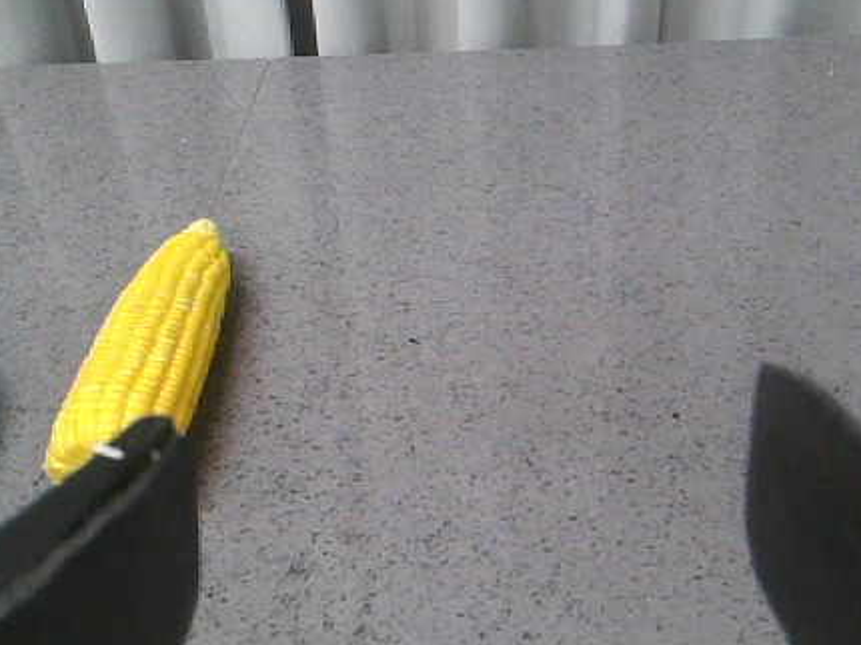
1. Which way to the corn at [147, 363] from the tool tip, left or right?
left
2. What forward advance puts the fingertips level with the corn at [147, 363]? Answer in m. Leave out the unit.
0.245
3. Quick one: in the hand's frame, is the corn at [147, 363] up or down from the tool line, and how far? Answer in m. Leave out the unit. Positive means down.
0.123
